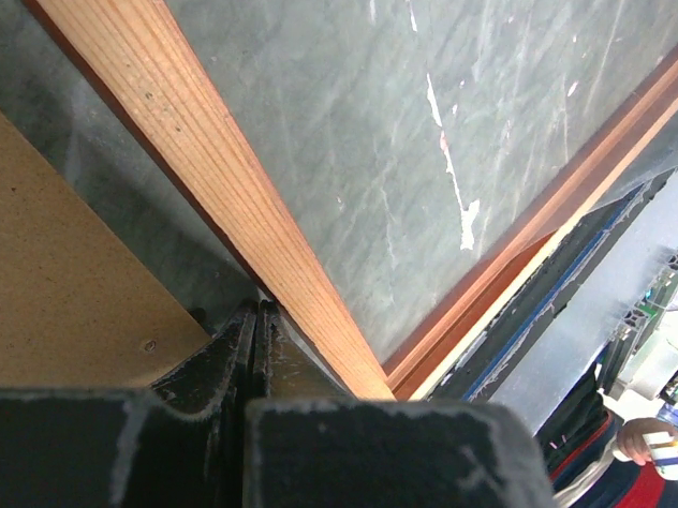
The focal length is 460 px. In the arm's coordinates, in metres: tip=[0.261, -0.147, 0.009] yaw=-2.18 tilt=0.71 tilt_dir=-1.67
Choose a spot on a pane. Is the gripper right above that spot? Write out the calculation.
Pane: at (325, 62)
Going straight down, the gripper lands at: (255, 303)
Error right in the image ≈ 0.022 m
Error up in the image ≈ 0.073 m
Image right, in the arm's axes = (cos(yaw), sin(yaw)) = (cos(-2.18), sin(-2.18)) = (-0.572, -0.820)
Image up, in the arm's axes = (-sin(yaw), cos(yaw)) = (0.820, -0.572)
Move = error right × image right + error up × image up = 0.022 × (-0.572, -0.820) + 0.073 × (0.820, -0.572) = (0.047, -0.060) m
New position = tip + move = (0.261, -0.147) + (0.047, -0.060) = (0.308, -0.207) m
Distance to move = √(0.047² + (-0.060)²) = 0.076 m
Lined up (within 0.02 m)? 0.076 ≥ 0.02, so no
